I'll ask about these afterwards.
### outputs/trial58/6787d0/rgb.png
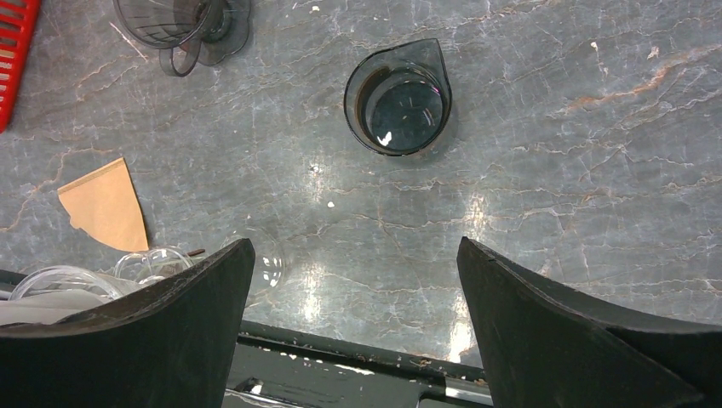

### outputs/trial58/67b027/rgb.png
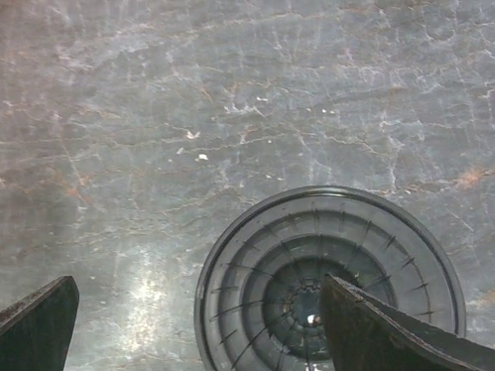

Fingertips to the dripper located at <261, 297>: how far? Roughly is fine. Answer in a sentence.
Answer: The gap is 60 mm.
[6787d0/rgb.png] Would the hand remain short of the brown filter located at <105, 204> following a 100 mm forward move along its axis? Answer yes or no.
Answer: yes
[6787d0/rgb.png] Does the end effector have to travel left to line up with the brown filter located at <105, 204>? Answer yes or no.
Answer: yes
